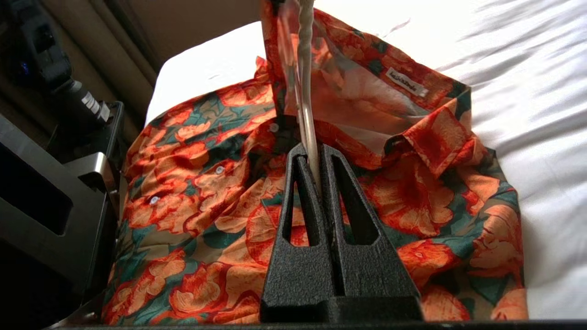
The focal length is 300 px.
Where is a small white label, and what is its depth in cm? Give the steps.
Location: (400, 78)
Edges: (387, 71), (425, 94)
Size in the image = √((425 − 387)² + (94 − 71)²) = 44 px
True size ≈ 5.7 cm
Depth = focal length × true size / size in the image = 300 × 5.7 / 44 = 38.9 cm
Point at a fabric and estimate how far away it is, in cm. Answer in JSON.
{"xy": [208, 151], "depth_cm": 45.6}
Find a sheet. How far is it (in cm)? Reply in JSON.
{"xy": [506, 45], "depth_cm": 45.9}
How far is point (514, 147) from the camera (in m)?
0.334
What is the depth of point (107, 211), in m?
0.504
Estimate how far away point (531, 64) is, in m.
0.415
